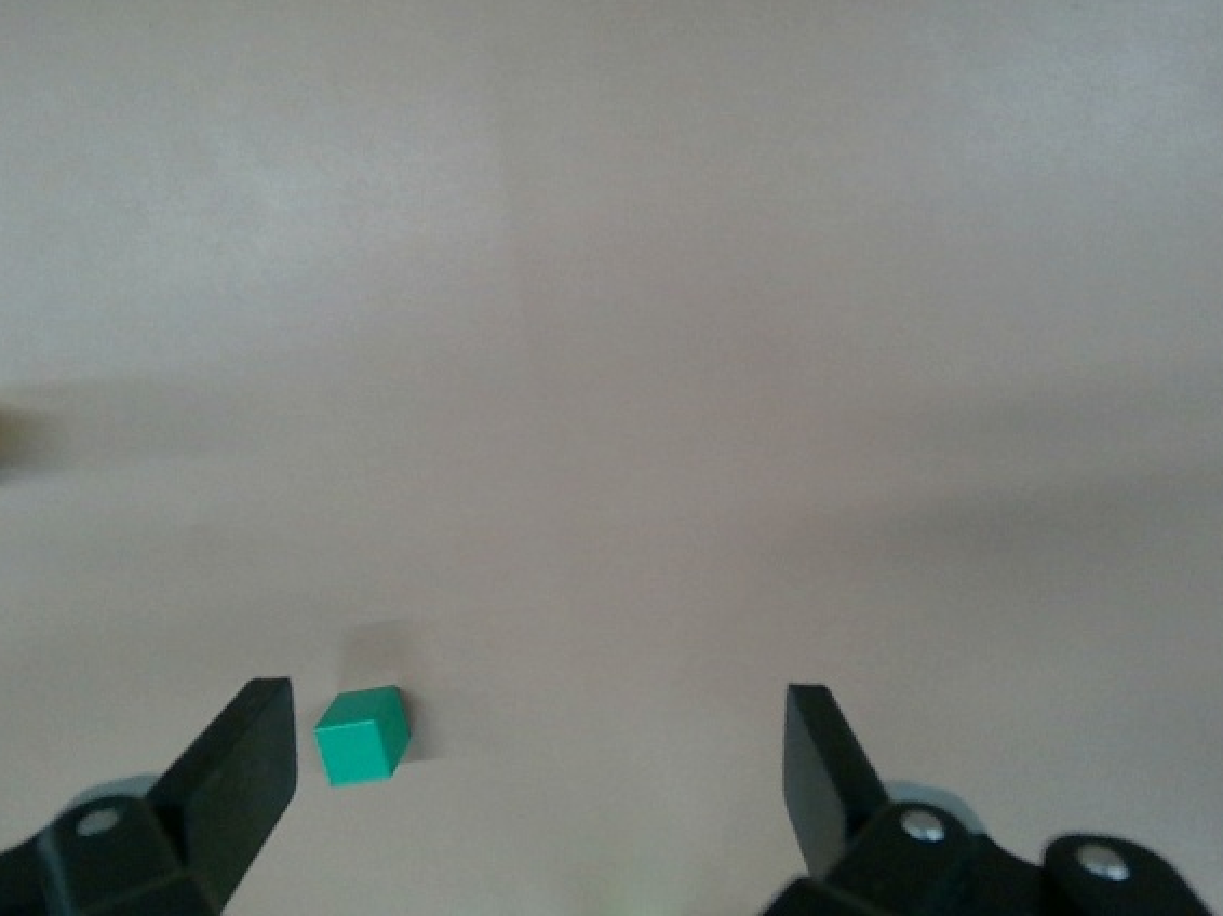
**Is the blue block near x=361, y=733 small enough across to fit a 1.9 inches opening? True or false?**
false

